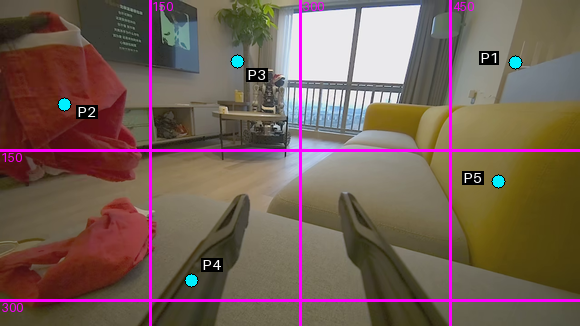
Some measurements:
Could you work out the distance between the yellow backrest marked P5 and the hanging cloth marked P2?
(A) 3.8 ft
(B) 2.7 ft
(B) 2.7 ft
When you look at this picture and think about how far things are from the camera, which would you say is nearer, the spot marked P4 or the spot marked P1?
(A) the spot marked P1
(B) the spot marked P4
(B) the spot marked P4
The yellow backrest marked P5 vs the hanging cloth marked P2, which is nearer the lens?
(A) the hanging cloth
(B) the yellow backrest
(A) the hanging cloth
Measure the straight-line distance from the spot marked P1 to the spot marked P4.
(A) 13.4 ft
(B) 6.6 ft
(B) 6.6 ft
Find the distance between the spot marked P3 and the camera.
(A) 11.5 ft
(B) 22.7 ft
(A) 11.5 ft
